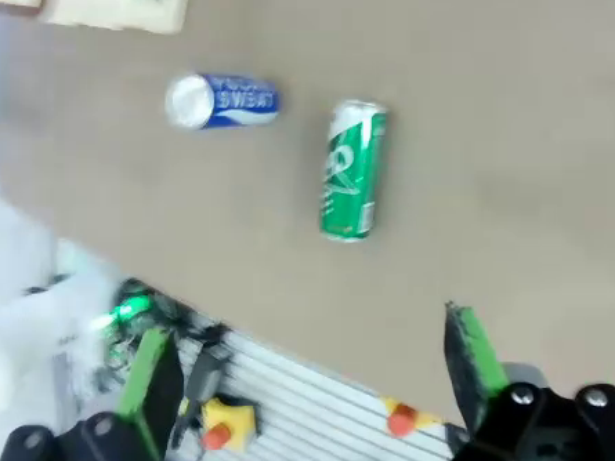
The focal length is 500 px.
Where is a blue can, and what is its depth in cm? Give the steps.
Position in the image: (223, 101)
Edges: (223, 75), (223, 127)
Apparent span = 127 - 75 = 52 px
Physical span ≈ 4.8 cm
Distance from the camera = focal length · physical span / apparent span = 500 · 4.8 / 52 = 46.2 cm
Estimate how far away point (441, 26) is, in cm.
45.5
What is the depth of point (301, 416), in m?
0.77
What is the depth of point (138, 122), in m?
0.61
